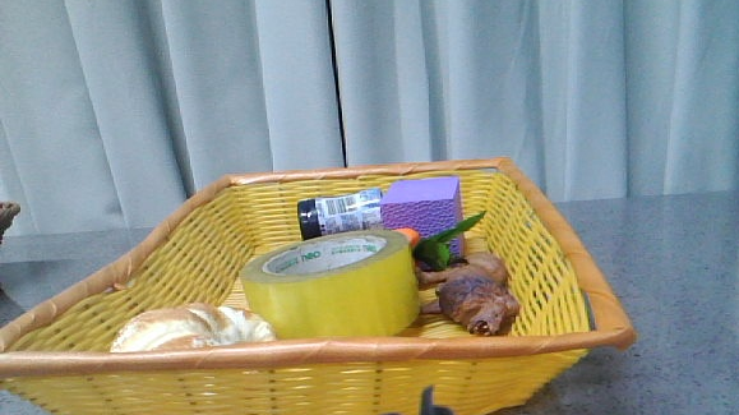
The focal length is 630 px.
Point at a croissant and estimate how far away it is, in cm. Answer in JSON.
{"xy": [197, 324], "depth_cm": 32.1}
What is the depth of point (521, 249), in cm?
44.1
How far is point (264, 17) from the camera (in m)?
0.699
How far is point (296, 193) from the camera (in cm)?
60.8
